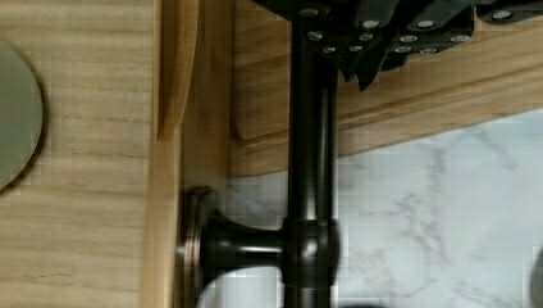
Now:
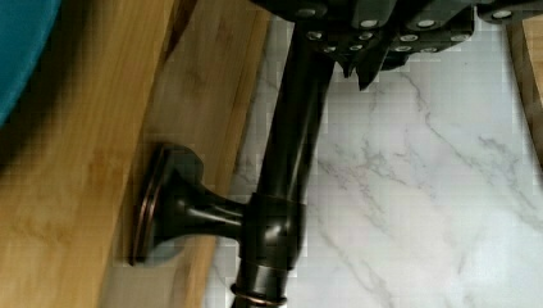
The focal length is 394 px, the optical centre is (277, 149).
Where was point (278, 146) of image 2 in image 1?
moved
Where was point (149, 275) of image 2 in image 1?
out of view
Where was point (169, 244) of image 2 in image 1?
moved
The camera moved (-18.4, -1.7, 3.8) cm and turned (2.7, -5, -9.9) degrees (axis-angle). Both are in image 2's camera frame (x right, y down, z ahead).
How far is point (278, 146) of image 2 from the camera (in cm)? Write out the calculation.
In image 1: it moved, so can't triangulate
Depth by eye ≈ 15.5 cm
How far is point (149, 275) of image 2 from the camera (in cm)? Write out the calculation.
In image 1: out of view, so can't triangulate
Depth by eye ≈ 16.3 cm
